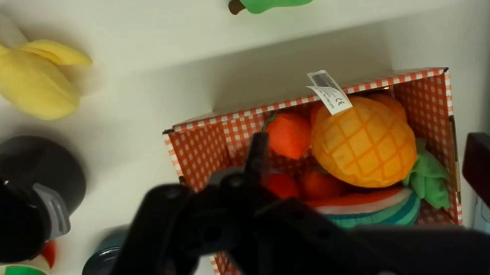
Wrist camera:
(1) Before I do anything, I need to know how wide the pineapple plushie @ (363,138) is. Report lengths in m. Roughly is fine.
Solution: approx. 0.09 m
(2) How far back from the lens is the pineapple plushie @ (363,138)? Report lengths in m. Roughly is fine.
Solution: approx. 0.30 m
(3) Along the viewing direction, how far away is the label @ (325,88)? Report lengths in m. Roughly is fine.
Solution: approx. 0.30 m
